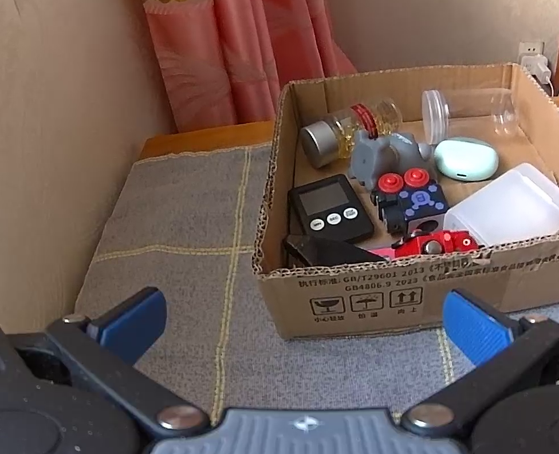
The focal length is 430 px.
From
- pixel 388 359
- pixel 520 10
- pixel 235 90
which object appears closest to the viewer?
pixel 388 359

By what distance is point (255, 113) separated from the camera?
1.963 feet

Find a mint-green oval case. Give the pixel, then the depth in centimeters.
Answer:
(465, 161), 33.9 centimeters

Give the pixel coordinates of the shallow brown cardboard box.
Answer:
[443,281]

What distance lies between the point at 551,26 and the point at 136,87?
1140 millimetres

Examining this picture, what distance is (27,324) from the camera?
0.971ft

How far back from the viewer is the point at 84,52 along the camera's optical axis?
395 millimetres

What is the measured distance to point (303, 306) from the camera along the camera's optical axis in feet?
0.85

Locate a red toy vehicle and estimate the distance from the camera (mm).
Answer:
(437, 244), 239 mm

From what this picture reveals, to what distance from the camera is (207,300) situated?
0.33 m

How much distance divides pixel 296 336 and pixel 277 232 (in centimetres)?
7.4

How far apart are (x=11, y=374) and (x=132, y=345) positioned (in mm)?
51

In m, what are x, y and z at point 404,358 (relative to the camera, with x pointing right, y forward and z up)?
(0.082, 0.270, -0.090)

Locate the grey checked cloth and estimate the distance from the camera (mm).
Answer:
(185,207), 407 mm

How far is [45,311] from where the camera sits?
32.0 centimetres

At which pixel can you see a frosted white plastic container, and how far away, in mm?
(511, 207), 267 mm

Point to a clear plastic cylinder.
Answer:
(471,113)

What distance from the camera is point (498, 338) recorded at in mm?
100

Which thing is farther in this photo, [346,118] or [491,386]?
[346,118]

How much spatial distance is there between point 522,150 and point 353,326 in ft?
0.82

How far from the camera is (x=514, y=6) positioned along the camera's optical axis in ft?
3.06

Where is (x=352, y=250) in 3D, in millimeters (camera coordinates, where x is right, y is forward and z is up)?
(50, 293, -16)

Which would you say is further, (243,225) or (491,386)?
(243,225)
